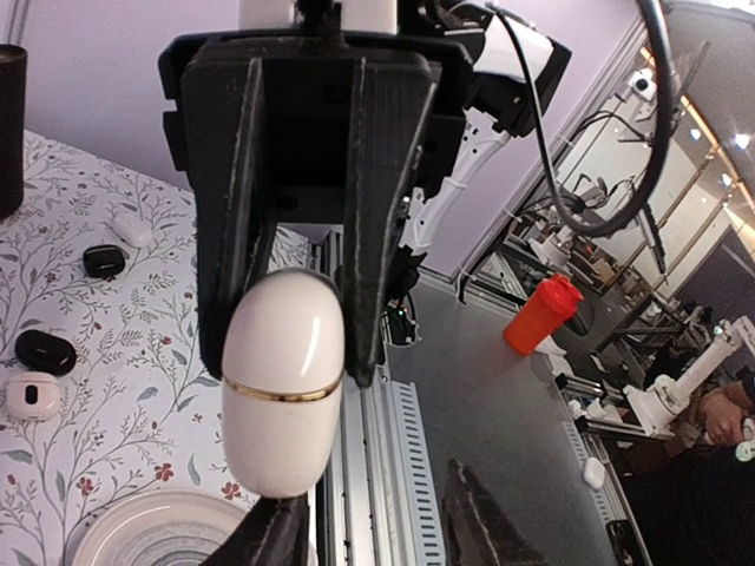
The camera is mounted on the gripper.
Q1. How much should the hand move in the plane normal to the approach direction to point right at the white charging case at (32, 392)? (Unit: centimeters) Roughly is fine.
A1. Left: 29 cm / down: 11 cm

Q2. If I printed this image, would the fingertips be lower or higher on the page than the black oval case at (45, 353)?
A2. Lower

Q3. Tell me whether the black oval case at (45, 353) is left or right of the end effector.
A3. Left

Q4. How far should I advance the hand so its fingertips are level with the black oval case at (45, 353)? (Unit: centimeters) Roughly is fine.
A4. 16 cm

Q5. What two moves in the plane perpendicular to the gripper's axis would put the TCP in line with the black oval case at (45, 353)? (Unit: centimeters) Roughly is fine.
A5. Left: 30 cm / down: 10 cm

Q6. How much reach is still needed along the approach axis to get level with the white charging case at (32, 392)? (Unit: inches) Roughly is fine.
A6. 5 in

